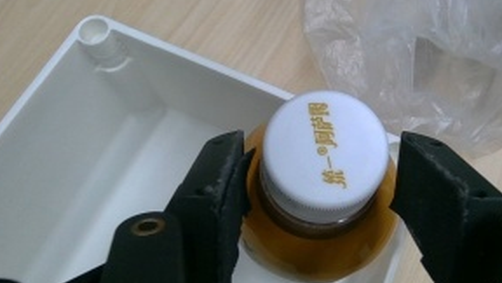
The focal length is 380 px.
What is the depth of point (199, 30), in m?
0.30
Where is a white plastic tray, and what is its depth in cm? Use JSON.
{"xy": [82, 159], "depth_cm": 24.2}
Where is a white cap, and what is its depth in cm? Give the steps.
Location: (326, 156)
Edges: (264, 157), (387, 157)
Apparent span = 387 - 264 = 123 px
Actual span: about 2.3 cm
Distance = focal length * actual span / apparent span = 380 * 2.3 / 123 = 7.1 cm
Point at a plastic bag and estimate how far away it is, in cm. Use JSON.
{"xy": [459, 18], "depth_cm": 23.7}
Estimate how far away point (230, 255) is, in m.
0.08
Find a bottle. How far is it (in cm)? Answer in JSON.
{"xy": [321, 219], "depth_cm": 7.5}
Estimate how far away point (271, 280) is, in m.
0.23
